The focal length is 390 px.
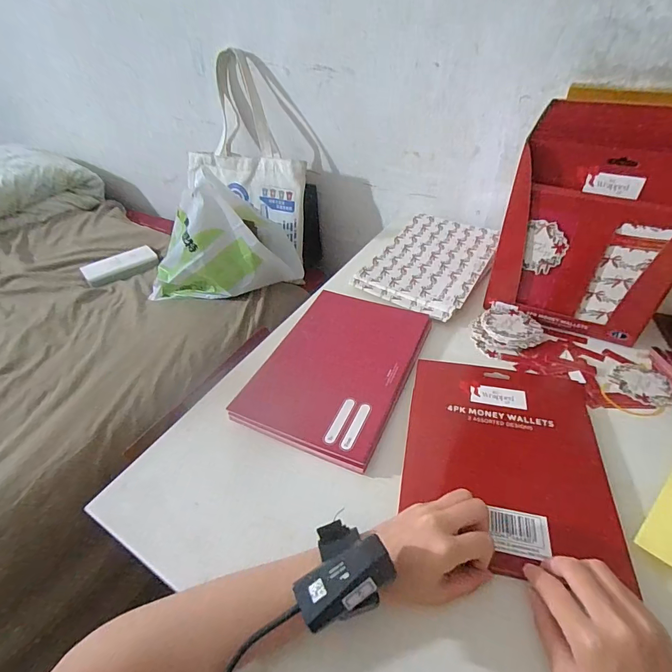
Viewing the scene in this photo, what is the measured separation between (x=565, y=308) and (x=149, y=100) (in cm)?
117.2

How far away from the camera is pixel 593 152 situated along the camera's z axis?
444 mm

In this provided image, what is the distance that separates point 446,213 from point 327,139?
0.31m

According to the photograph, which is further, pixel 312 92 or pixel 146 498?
pixel 312 92

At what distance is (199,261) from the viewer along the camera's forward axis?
780 millimetres

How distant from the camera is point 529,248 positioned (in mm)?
512

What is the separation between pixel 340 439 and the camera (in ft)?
1.41

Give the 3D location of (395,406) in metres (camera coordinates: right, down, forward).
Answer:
(0.071, 0.083, 0.464)

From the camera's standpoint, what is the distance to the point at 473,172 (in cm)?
75.0

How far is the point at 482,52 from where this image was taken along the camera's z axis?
0.64 meters

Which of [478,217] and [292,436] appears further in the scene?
[478,217]

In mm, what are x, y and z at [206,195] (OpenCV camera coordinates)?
(-235, -255, 709)

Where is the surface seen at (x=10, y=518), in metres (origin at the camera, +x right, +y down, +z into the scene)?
(-0.427, 0.240, 0.512)

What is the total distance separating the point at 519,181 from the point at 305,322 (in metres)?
0.33

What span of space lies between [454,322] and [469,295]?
0.205 feet

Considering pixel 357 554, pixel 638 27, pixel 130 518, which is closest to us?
pixel 357 554

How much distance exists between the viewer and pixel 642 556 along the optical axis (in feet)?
1.12

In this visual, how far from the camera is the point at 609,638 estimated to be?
0.806 feet

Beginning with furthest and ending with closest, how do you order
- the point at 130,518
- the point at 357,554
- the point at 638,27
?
the point at 638,27 → the point at 130,518 → the point at 357,554

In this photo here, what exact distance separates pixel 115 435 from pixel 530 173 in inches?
27.22

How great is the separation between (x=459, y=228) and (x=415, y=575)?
24.59 inches

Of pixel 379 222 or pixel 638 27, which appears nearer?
pixel 638 27

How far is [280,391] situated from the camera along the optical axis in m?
0.48
